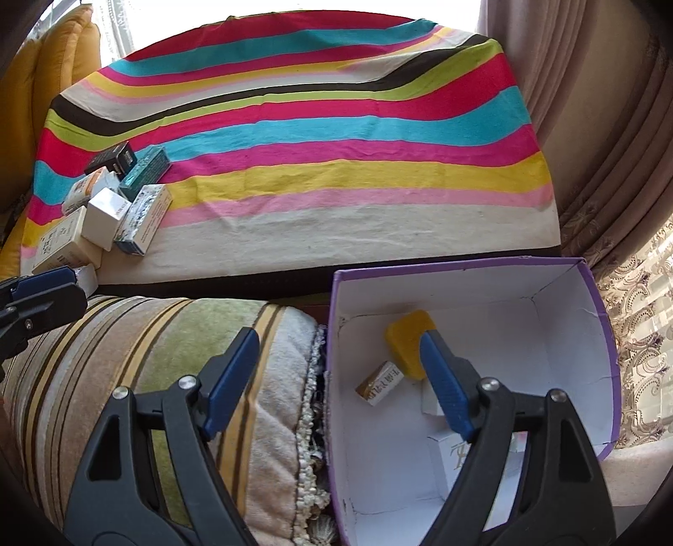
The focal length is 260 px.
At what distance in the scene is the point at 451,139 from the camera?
303mm

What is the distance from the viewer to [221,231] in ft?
0.688

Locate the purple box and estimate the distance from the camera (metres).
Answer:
(463,269), 0.205 metres

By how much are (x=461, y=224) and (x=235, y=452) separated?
0.808 ft

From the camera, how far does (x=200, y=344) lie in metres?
0.125

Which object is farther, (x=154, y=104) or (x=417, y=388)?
(x=154, y=104)

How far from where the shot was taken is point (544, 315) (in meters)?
0.272

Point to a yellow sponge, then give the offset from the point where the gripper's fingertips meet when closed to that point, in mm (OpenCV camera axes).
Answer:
(406, 334), offset (66, 38, 119)

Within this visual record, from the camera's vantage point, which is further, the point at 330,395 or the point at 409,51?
the point at 409,51

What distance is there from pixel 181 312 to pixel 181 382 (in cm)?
9.0

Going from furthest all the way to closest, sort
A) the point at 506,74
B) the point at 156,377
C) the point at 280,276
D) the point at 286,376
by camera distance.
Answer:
the point at 506,74 > the point at 280,276 > the point at 286,376 > the point at 156,377

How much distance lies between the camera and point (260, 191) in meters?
0.233

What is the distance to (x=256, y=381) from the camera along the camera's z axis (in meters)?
0.123

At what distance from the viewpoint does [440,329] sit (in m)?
0.280

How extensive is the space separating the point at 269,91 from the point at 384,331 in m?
0.423

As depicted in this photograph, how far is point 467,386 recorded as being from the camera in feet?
0.239

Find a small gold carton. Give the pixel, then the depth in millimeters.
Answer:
(381, 383), 226 millimeters

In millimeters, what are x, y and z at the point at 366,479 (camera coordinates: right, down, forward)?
(26, 222, 194)

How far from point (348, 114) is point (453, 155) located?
155mm

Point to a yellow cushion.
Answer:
[26, 106]

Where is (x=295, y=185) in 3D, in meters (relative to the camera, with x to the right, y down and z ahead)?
(-0.043, -0.074, 0.241)
